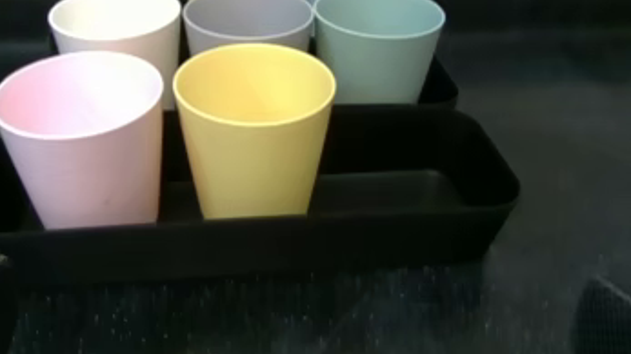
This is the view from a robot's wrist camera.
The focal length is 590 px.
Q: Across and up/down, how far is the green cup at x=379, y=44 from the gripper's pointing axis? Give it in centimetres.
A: 5 cm to the right; 4 cm down
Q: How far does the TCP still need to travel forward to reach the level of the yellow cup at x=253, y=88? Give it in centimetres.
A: approx. 21 cm
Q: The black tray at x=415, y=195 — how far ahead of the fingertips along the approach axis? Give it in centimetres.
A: approx. 22 cm
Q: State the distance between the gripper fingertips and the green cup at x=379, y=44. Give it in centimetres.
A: approx. 26 cm
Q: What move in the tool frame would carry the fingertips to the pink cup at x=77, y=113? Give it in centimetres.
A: 11 cm to the left; 6 cm down; 19 cm forward
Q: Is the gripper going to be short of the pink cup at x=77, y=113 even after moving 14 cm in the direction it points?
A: yes
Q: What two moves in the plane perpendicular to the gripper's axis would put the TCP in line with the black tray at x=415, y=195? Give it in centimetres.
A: 7 cm to the right; 12 cm down
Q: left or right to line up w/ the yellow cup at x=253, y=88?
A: left
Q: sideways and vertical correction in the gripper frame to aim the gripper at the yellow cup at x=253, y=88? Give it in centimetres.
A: 2 cm to the left; 5 cm down
